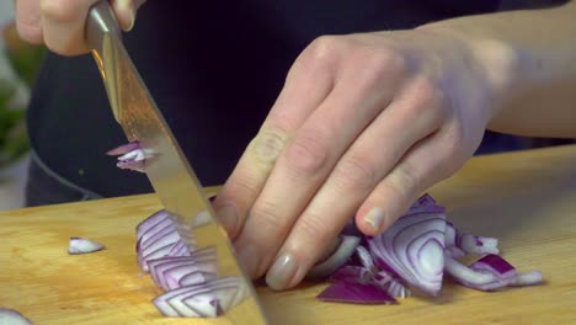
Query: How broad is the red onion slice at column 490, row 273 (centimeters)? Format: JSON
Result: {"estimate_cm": 1.3}
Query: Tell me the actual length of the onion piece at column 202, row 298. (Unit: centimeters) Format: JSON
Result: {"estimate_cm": 3.2}
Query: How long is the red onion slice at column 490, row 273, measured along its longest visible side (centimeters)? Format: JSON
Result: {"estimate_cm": 3.5}
